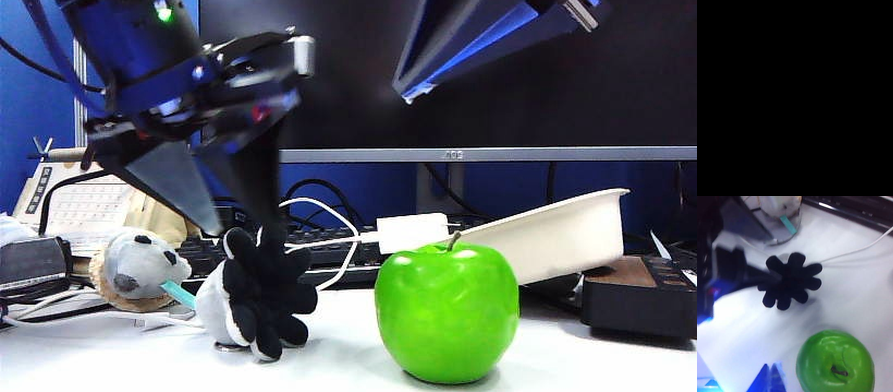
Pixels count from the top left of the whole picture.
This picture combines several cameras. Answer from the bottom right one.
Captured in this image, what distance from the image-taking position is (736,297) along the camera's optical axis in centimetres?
29.6

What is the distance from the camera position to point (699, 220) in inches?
5.21

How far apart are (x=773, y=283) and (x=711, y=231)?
78mm

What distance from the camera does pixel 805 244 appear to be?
31.2 cm

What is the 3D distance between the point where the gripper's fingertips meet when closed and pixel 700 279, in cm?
7.3

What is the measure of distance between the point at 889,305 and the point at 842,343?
0.113 metres

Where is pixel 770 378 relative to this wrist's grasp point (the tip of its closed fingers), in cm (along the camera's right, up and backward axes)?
(0.2, 0.0, 1.4)

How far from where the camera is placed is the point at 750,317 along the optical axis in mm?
281

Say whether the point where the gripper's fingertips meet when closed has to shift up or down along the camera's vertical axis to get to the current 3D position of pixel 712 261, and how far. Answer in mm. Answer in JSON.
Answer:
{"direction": "up", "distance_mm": 59}

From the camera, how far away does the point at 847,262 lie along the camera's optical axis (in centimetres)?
29.0

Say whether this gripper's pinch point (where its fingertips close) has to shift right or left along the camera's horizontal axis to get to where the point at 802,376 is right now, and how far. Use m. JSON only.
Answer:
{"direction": "right", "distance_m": 0.020}

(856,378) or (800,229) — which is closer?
(856,378)

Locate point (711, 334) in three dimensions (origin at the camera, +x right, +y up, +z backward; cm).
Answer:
(-12.8, -6.2, -28.0)

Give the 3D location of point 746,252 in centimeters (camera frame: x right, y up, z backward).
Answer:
(-8.5, 7.3, -32.4)

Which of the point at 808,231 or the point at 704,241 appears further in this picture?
the point at 808,231

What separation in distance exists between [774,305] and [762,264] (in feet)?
0.251

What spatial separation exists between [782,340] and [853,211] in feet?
0.742

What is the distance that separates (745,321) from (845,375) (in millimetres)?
164

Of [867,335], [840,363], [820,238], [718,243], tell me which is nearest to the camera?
[840,363]

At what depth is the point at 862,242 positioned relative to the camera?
298mm

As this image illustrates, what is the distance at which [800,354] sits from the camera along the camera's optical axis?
0.200m

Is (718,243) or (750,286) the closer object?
(750,286)

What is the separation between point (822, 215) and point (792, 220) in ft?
0.172

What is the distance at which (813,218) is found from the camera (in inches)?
12.91

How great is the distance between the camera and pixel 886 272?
10.83 inches

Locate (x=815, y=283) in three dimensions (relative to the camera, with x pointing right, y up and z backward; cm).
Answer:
(2.9, 1.4, -25.4)

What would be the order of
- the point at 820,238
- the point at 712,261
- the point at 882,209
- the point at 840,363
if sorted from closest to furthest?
the point at 712,261
the point at 840,363
the point at 882,209
the point at 820,238
